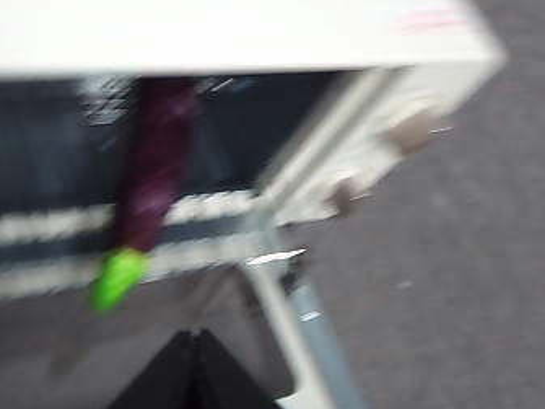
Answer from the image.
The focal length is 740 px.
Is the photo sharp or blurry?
The photo is blurry, with visible motion blur.
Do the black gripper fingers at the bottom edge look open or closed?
They look closed
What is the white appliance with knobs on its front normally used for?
Heating or cooking food
How far does the eggplant near (x=156, y=158) lie from the point of view of this shot in centimeters? A rough figure will do. Number only.
38
Tell me how far into the scene the spot at (x=251, y=132) sits, measured from the camera. (in centimeters) A rough figure will do. Number only.
50
Please report how much more distance separates the camera from the spot at (x=155, y=224) than from the spot at (x=264, y=398). (in centimeters) A rough figure will do. Number only.
27
